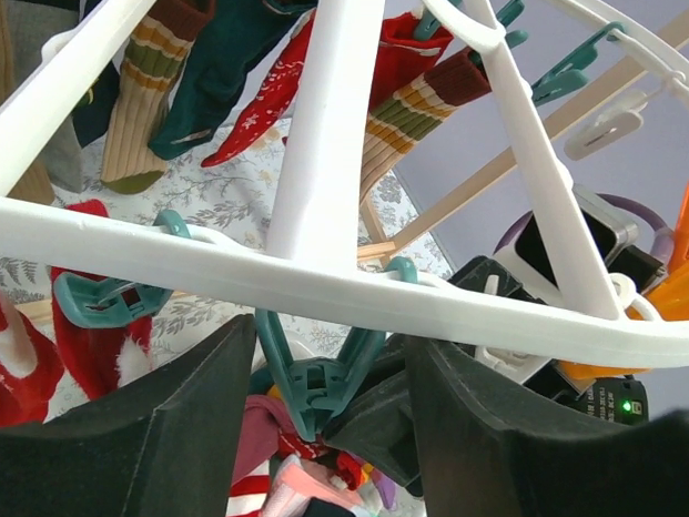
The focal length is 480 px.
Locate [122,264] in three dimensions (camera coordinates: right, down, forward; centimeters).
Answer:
(-4.9, 0.1, 10.4)

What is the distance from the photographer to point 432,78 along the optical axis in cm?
38.7

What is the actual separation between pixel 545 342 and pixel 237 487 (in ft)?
1.156

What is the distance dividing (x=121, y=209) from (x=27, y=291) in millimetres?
152

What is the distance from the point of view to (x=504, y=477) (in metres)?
0.061

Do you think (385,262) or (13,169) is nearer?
(13,169)

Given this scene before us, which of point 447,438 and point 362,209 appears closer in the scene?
point 447,438

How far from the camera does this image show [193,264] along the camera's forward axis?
0.106 metres

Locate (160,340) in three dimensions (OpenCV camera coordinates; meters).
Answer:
(-0.213, 0.095, 0.546)

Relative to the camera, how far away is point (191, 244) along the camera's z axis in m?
0.105

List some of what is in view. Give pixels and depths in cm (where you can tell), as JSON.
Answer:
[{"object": "teal clip", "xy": [313, 387], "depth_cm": 14.7}, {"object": "white hanger", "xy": [196, 263]}]

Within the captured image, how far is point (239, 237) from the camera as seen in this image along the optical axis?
2.165 feet

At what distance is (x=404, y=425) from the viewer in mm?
191

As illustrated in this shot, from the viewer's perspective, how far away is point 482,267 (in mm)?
244

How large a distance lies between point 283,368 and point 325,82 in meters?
0.092

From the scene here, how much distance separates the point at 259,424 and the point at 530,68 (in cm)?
62.8

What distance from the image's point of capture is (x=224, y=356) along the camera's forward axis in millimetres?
110

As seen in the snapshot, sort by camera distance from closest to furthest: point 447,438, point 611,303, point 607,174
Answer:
point 447,438 → point 611,303 → point 607,174
